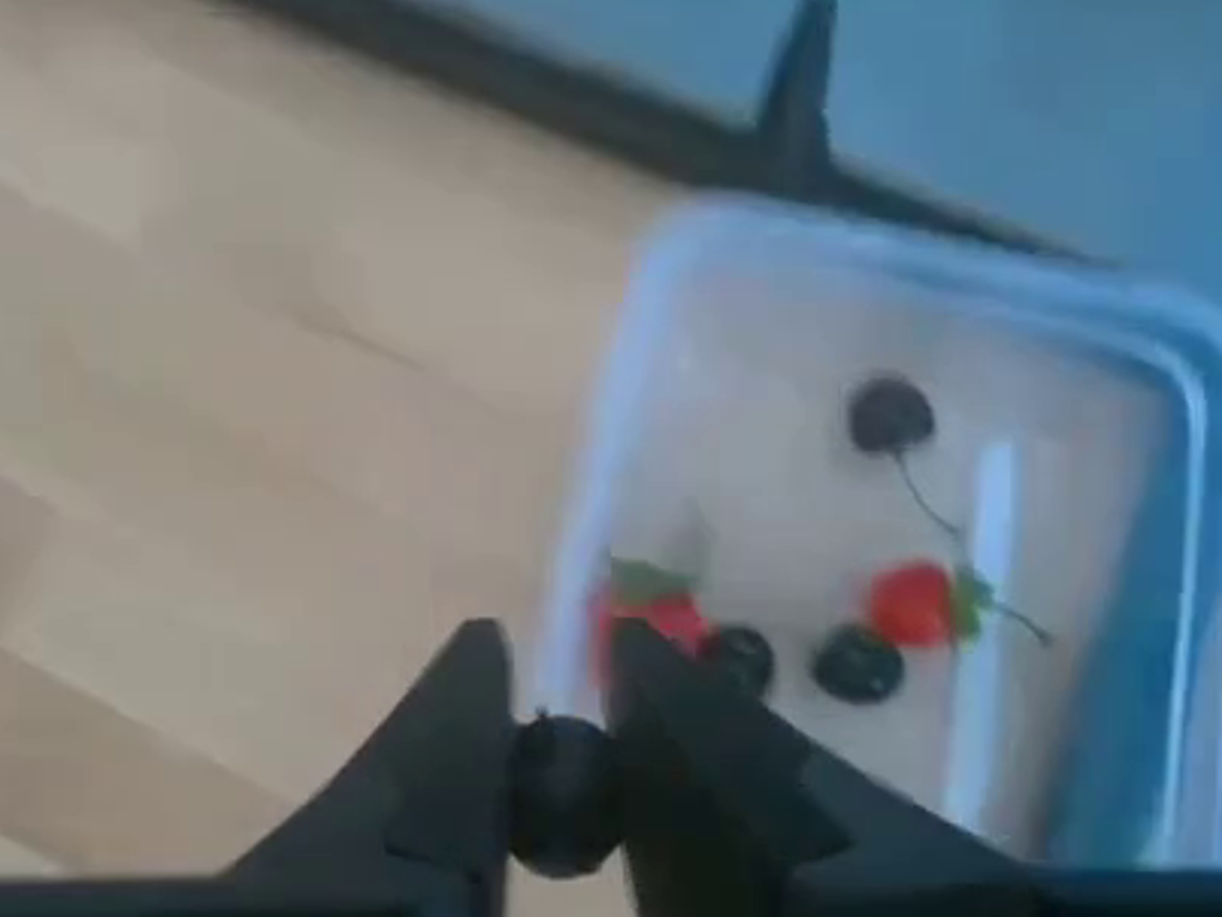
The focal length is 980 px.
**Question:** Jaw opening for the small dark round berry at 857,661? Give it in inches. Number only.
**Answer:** 1.0

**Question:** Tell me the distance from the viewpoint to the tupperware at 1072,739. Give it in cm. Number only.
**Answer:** 29.5

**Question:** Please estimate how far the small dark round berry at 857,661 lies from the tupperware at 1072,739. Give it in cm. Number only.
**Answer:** 7.0

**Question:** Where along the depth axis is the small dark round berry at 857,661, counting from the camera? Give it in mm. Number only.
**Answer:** 295

